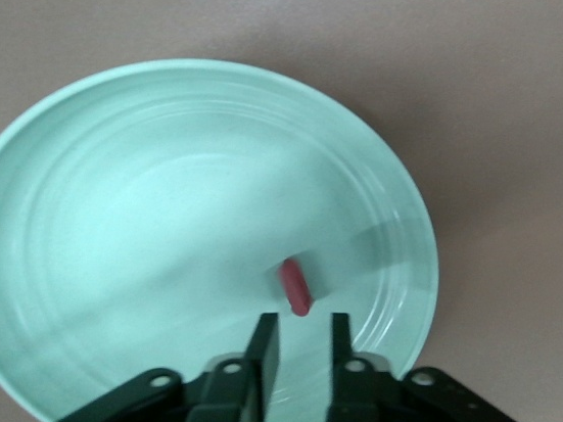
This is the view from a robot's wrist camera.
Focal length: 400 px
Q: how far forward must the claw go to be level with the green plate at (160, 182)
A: 0.4 inches
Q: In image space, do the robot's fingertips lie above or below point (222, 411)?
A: above
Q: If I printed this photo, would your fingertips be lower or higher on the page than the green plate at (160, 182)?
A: lower
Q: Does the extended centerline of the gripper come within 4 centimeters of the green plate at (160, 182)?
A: no
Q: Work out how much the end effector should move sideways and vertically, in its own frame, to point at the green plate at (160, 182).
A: left: 2.4 inches, up: 2.5 inches
